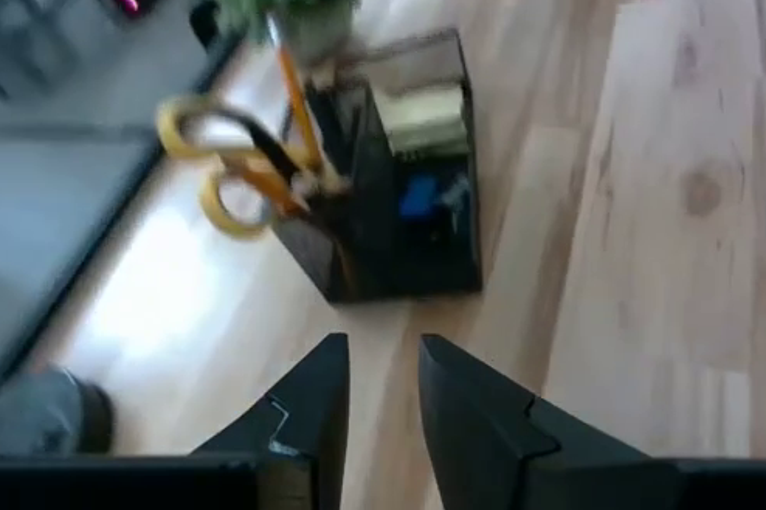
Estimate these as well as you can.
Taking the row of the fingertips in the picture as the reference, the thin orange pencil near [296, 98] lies above it.
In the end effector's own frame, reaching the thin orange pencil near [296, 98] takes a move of 4.1 cm left, 5.1 cm up and 22.4 cm forward.
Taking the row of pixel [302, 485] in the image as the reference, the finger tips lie above it.
